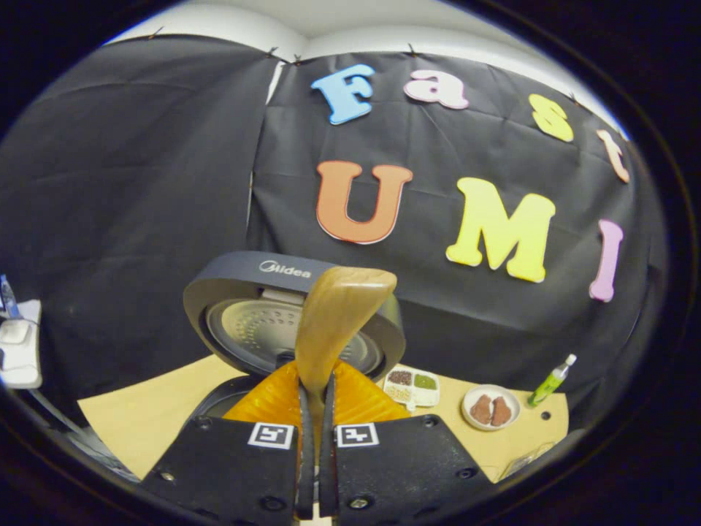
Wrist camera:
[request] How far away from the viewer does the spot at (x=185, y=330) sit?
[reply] 802 millimetres.
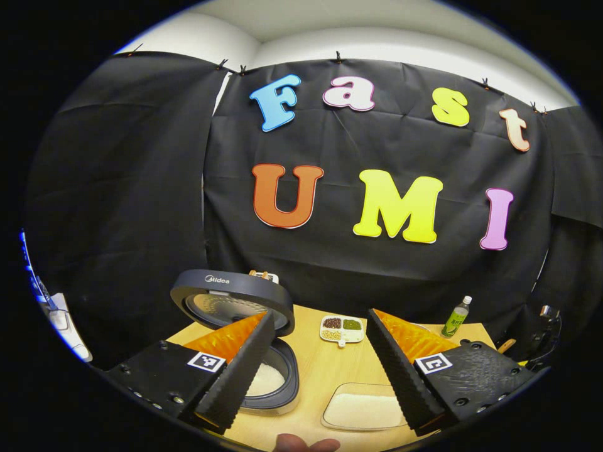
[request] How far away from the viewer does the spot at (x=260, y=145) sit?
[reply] 818 millimetres.
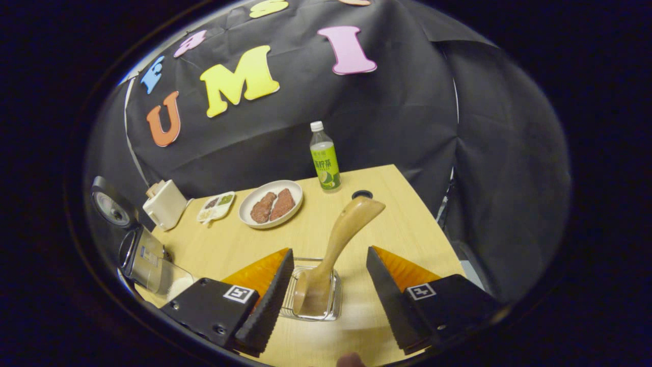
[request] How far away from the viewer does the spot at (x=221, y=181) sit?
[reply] 665 millimetres.
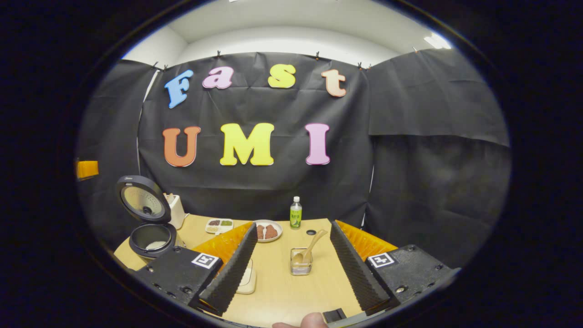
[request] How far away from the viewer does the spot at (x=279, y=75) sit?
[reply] 858 millimetres.
